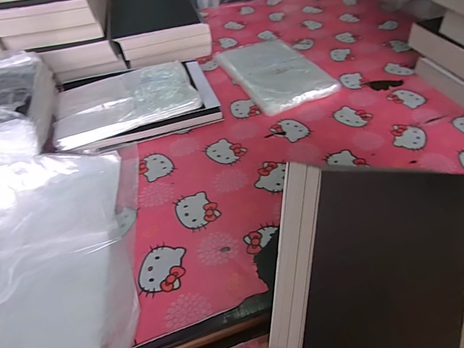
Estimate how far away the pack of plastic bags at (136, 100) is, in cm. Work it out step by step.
Edges: (52, 142), (201, 96)
Real span ≈ 38.3 cm
Span in pixels = √((201 - 52)² + (142 - 96)²) = 156 px
Focal length ≈ 320 px
Depth = focal length · real span / span in pixels = 320 · 38.3 / 156 = 78.6 cm
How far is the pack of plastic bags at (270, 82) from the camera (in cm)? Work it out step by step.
Edges: (215, 56), (340, 87)
Real span ≈ 36.1 cm
Span in pixels = √((340 - 215)² + (87 - 56)²) = 129 px
Depth = focal length · real span / span in pixels = 320 · 36.1 / 129 = 89.6 cm
